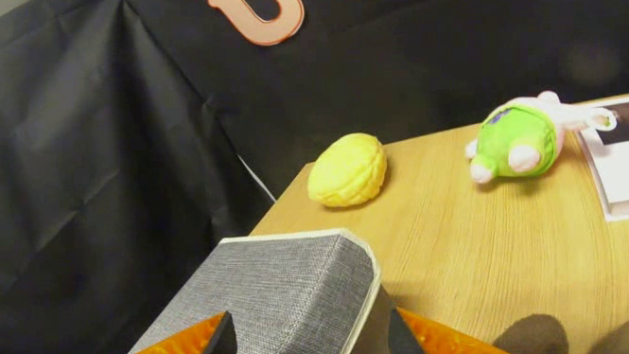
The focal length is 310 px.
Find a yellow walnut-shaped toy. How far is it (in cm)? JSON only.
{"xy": [349, 168], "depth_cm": 56.4}
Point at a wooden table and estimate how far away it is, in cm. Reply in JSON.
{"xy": [547, 280], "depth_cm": 25.0}
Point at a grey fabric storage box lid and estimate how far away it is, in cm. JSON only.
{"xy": [291, 327], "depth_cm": 19.4}
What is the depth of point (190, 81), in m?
1.027
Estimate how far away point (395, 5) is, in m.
0.563
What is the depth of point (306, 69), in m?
0.803
